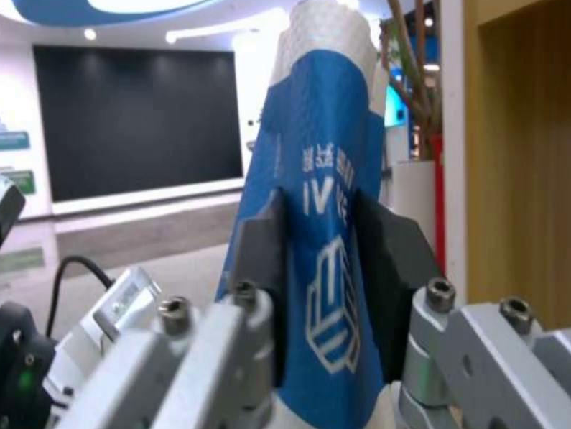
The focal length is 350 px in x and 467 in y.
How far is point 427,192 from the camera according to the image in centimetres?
166.4

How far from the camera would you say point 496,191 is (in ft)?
1.72

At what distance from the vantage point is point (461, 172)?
0.53 metres

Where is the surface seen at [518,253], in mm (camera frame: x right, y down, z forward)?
(383, 48, 560)

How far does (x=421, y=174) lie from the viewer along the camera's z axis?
1.68 metres

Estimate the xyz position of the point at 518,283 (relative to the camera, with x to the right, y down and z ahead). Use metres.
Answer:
(0.386, 0.086, 0.565)

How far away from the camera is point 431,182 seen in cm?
163.7

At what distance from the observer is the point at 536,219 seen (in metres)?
0.58

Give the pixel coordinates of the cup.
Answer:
[320,248]

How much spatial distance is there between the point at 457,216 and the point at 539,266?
193 mm

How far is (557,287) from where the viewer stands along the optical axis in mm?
623

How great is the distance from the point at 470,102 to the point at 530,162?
15.9 centimetres

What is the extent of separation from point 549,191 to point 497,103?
0.616 ft

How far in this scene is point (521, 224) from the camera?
0.56 meters
